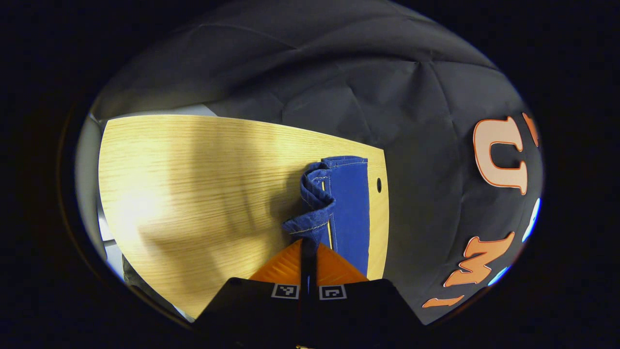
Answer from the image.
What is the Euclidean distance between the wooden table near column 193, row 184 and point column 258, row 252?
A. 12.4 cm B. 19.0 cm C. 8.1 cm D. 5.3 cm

A. 12.4 cm

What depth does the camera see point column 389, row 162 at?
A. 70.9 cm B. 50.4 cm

A. 70.9 cm

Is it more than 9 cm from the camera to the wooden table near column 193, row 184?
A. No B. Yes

B. Yes

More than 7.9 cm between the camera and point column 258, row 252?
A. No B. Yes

B. Yes

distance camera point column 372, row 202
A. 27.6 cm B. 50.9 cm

B. 50.9 cm

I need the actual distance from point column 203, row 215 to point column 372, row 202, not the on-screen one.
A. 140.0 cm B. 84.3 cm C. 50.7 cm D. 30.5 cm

C. 50.7 cm

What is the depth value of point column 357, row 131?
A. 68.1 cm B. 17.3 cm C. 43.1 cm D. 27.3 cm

A. 68.1 cm

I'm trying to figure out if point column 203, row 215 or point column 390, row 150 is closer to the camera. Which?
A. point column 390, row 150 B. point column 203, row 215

B. point column 203, row 215

